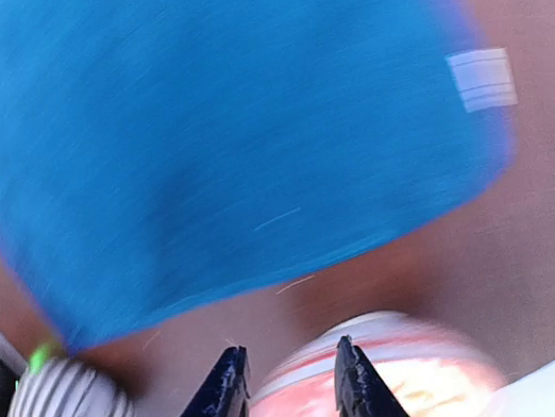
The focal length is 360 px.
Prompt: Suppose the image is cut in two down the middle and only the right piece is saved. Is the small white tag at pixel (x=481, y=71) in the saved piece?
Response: yes

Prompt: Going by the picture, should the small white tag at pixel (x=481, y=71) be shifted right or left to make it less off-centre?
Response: left

